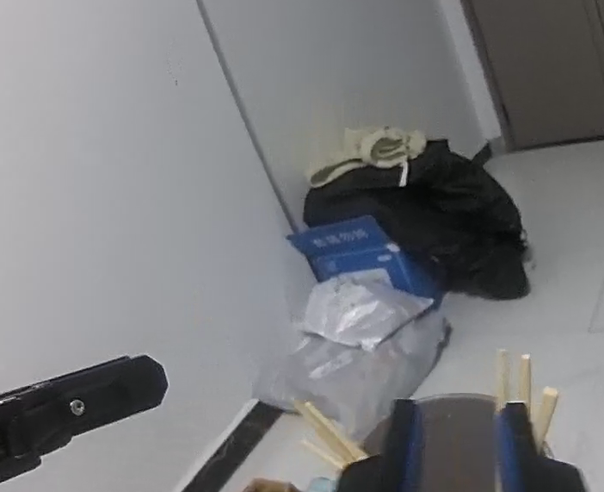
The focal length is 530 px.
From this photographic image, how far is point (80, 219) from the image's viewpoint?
1.053m

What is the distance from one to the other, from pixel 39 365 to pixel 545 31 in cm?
229.0

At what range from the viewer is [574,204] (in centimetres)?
166.9

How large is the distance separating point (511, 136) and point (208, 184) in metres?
1.755

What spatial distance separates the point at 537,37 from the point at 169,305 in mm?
1956

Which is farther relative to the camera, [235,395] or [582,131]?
[582,131]

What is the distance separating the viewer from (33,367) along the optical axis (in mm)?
947

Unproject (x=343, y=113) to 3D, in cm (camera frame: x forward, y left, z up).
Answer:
(170.0, -12.3, 43.0)

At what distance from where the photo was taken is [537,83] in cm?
223.4

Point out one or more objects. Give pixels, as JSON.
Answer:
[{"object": "cup", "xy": [459, 463]}]

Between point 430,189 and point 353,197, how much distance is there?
7.78 inches

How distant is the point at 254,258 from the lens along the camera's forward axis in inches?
54.29

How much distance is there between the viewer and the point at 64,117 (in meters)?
1.034

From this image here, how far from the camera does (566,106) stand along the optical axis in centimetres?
219.8

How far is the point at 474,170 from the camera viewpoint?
1297 millimetres

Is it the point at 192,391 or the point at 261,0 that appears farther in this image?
the point at 261,0

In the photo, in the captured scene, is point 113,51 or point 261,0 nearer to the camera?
point 113,51

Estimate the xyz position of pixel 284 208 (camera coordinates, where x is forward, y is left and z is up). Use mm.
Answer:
(1475, 50, 101)
